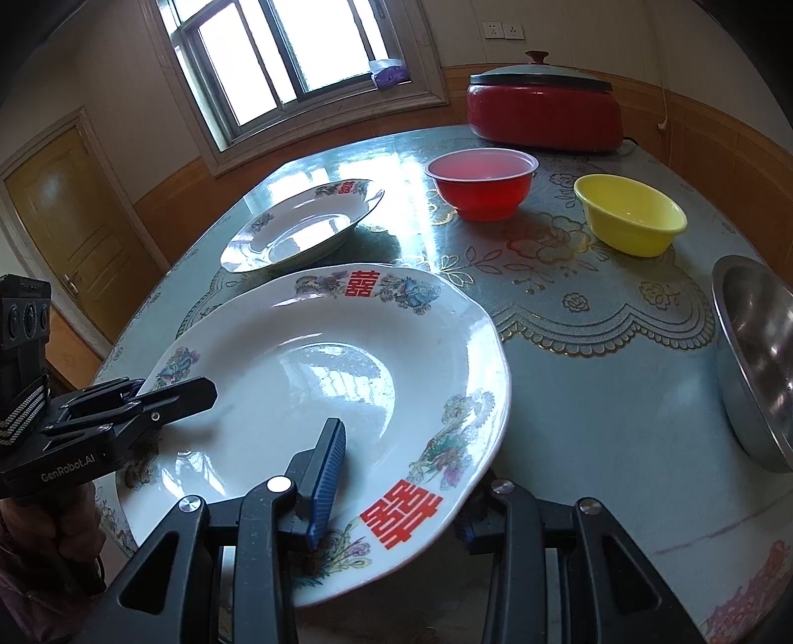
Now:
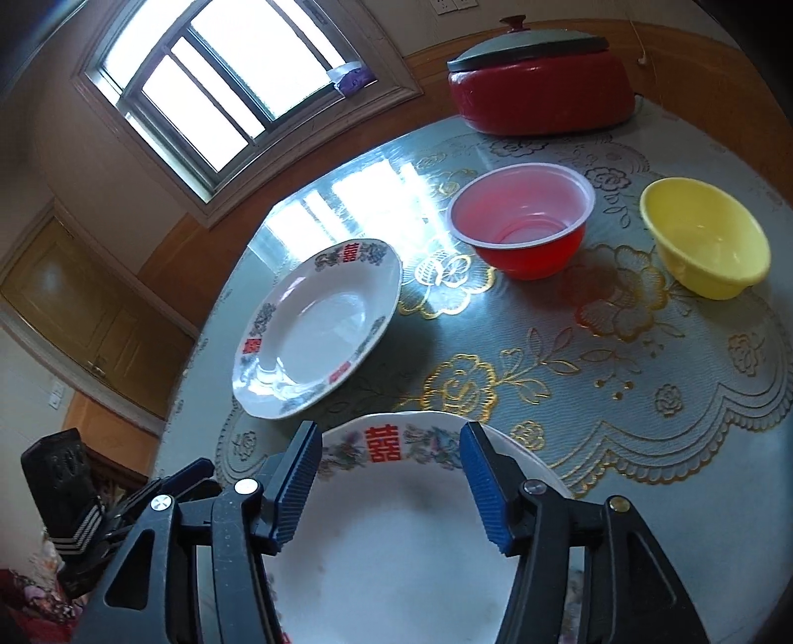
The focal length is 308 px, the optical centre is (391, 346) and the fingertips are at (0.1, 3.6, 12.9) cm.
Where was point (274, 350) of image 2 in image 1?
[263, 244]
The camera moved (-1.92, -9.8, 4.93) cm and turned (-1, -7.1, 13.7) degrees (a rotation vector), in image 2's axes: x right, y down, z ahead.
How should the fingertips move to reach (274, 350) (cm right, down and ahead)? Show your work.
Same point in image 1: (263, 244)
Lens distortion: too large to triangulate
Depth ≈ 31.6 cm
Right of the camera ≈ -12.6 cm
Down from the camera ≈ 0.4 cm
Offset = (right, down, depth) - fingertips = (-12.6, 0.4, 31.6) - (0.1, 3.6, 12.9) = (-12.7, -3.2, 18.7) cm
Would the fingertips close on that exact spot? no
